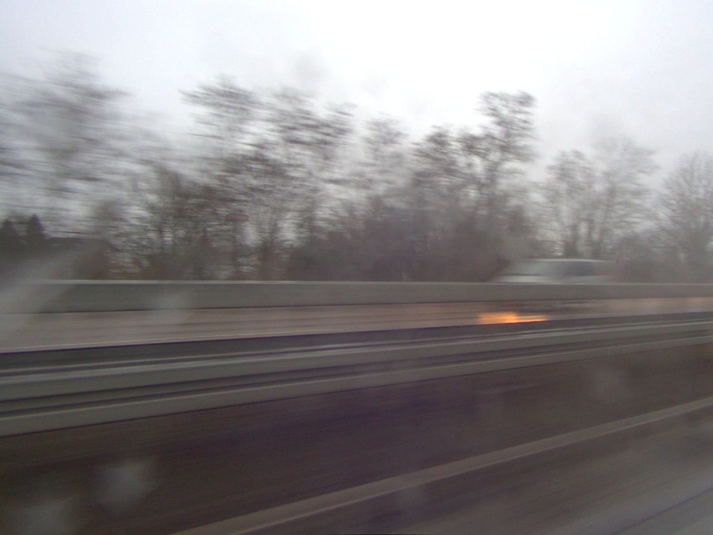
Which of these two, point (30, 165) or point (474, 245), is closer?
point (30, 165)

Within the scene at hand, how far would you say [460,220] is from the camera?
31378 millimetres

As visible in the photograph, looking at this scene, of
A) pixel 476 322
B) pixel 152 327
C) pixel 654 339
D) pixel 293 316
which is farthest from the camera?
pixel 654 339

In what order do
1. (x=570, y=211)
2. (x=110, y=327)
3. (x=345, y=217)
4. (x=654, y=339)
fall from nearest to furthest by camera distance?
(x=110, y=327) < (x=654, y=339) < (x=345, y=217) < (x=570, y=211)

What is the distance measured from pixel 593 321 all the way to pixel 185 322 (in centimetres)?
508

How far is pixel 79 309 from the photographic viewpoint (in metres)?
2.87

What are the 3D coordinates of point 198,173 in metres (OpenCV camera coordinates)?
(-6.46, -3.71, 18.55)

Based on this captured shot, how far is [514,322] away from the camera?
5.32m

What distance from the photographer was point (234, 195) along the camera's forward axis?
2327 centimetres

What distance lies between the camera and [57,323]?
110 inches

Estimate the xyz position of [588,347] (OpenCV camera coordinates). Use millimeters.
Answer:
(2672, 879, 4888)

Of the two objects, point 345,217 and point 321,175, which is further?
point 345,217

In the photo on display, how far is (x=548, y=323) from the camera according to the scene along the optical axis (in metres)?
5.18

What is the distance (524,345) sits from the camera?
14.4ft

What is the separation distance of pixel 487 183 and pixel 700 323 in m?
23.8

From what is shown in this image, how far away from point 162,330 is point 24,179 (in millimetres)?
18092

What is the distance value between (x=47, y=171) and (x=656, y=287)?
795 inches

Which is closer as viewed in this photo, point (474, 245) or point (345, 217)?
point (345, 217)

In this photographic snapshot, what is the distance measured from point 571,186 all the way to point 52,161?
2870cm

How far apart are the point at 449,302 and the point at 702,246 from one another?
46.9 metres

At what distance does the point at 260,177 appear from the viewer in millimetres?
22889

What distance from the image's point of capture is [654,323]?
551 cm

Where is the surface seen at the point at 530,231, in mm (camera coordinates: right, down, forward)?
(11216, -2216, 27559)
